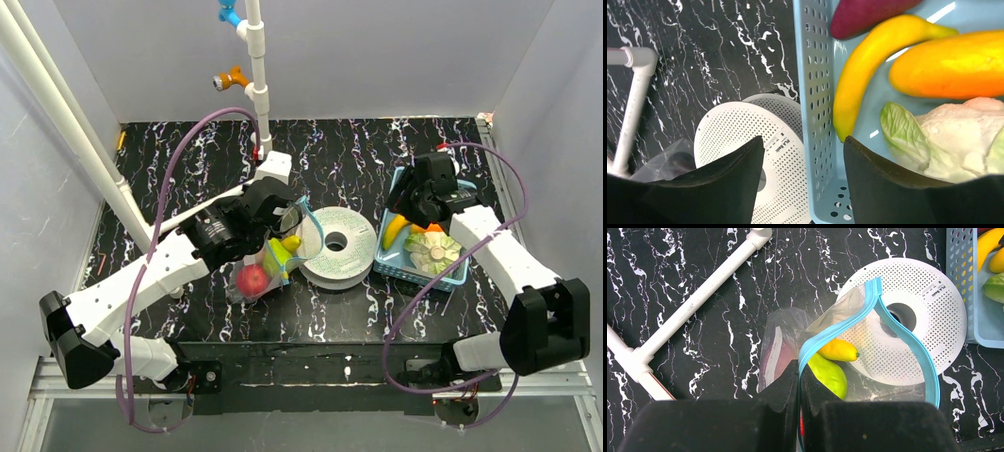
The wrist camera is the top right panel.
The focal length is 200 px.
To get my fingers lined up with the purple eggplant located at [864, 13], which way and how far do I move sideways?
5.9 cm to the right
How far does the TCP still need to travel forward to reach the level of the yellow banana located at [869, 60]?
9.0 cm
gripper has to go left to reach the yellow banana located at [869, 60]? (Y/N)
N
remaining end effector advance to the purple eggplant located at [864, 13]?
11.2 cm
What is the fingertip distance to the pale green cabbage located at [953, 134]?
11.4 cm
